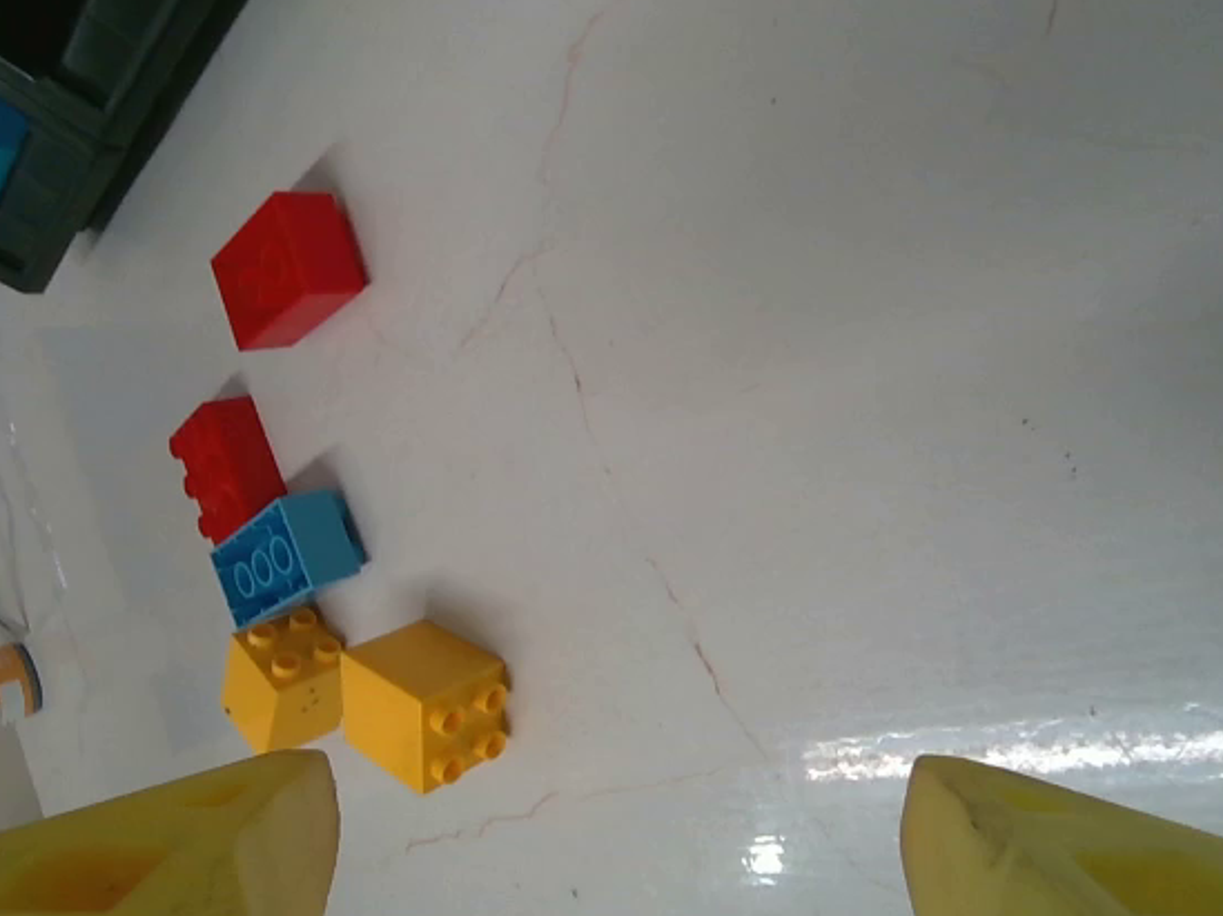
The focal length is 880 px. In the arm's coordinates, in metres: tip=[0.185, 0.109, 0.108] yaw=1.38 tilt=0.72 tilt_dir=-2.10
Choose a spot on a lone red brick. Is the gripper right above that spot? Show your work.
Lone red brick: pixel (290, 266)
Where the gripper would land: (947, 564)
Offset right in the picture ≈ -0.185 m
Offset up in the picture ≈ 0.054 m
Picture right, in the arm's axes = (cos(yaw), sin(yaw)) = (cos(1.38), sin(1.38)) = (0.190, 0.982)
Picture up, in the arm's axes = (-sin(yaw), cos(yaw)) = (-0.982, 0.190)
Move = offset right × picture right + offset up × picture up = -0.185 × (0.190, 0.982) + 0.054 × (-0.982, 0.190) = (-0.088, -0.171) m
Target = tip + move = (0.185, 0.109) + (-0.088, -0.171) = (0.097, -0.062) m
Length of the move = √((-0.088)² + (-0.171)²) = 0.192 m
Lined up (within 0.02 m)? 0.192 ≥ 0.02, so no
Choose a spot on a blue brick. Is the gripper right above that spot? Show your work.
Blue brick: pixel (286, 556)
Where the gripper would land: (947, 564)
Offset right in the picture ≈ -0.214 m
Offset up in the picture ≈ -0.042 m
Picture right, in the arm's axes = (cos(yaw), sin(yaw)) = (cos(1.38), sin(1.38)) = (0.190, 0.982)
Picture up, in the arm's axes = (-sin(yaw), cos(yaw)) = (-0.982, 0.190)
Move = offset right × picture right + offset up × picture up = -0.214 × (0.190, 0.982) + (-0.042) × (-0.982, 0.190) = (0.001, -0.218) m
Target = tip + move = (0.185, 0.109) + (0.001, -0.218) = (0.186, -0.109) m
Length of the move = √(0.001² + (-0.218)²) = 0.218 m
Lined up (within 0.02 m)? 0.218 ≥ 0.02, so no
